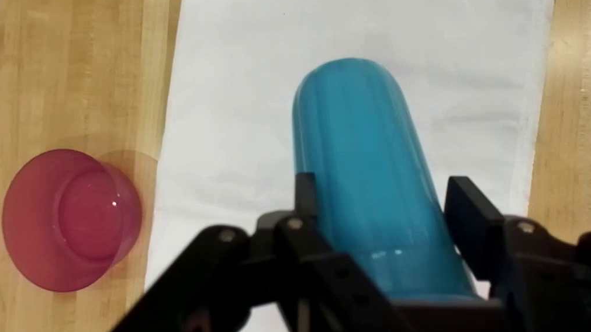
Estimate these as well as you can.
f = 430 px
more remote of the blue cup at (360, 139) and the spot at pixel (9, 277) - The spot at pixel (9, 277).
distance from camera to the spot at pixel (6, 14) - 46 centimeters.
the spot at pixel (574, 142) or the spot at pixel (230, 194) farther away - The spot at pixel (230, 194).
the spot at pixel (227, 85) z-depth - 39 centimeters.
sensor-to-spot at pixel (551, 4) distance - 32 centimeters.
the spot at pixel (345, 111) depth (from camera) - 18 centimeters.
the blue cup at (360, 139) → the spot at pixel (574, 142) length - 24 centimeters.
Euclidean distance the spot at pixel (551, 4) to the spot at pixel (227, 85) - 27 centimeters.
